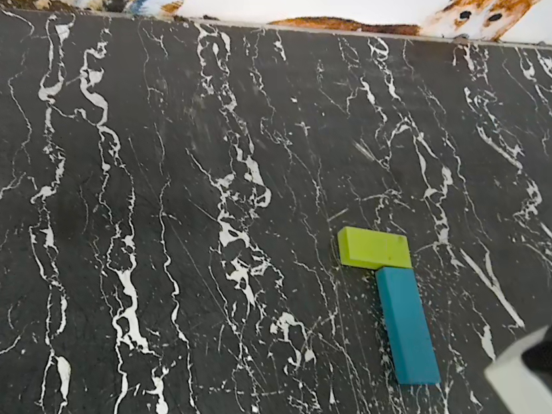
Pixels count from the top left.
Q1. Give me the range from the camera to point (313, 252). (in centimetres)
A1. 41.7 centimetres

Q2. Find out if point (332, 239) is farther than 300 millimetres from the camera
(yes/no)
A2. yes

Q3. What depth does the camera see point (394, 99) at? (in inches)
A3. 21.5 inches

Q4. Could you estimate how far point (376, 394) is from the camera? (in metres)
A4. 0.384 metres

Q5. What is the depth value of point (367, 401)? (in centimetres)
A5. 37.8 centimetres

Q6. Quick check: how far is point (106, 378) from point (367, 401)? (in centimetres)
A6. 20.5 centimetres

